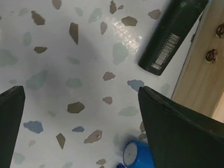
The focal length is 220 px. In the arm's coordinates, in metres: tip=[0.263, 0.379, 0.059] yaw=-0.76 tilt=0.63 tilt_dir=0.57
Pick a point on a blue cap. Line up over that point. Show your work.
Blue cap: pixel (140, 157)
Where the gripper would land: (71, 71)
Gap right in the image ≈ 0.062 m
Gap up in the image ≈ -0.082 m
Image right, in the arm's axes = (cos(yaw), sin(yaw)) = (cos(-0.76), sin(-0.76)) = (0.725, -0.689)
Image up, in the arm's axes = (-sin(yaw), cos(yaw)) = (0.689, 0.725)
Move = gap right × image right + gap up × image up = 0.062 × (0.725, -0.689) + (-0.082) × (0.689, 0.725) = (-0.012, -0.102) m
Goal = tip + move = (0.263, 0.379) + (-0.012, -0.102) = (0.251, 0.277) m
Length of the move = √((-0.012)² + (-0.102)²) = 0.103 m
Lined up already (within 0.02 m)? 0.103 ≥ 0.02, so no
